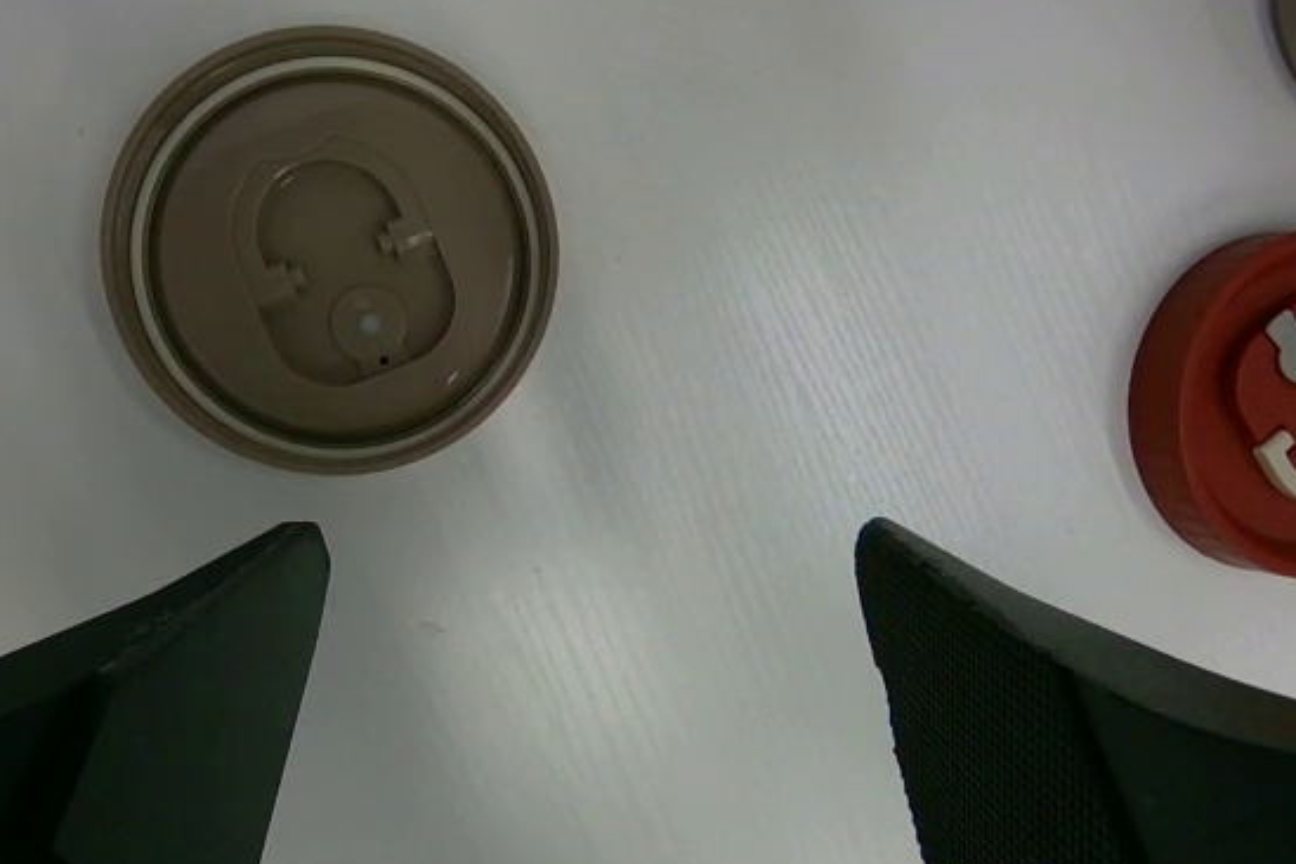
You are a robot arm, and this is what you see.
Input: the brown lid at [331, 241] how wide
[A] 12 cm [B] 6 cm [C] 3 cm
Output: A
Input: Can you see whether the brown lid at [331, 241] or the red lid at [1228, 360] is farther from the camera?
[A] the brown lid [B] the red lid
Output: B
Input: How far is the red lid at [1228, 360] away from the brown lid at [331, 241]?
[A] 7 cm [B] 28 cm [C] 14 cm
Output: B
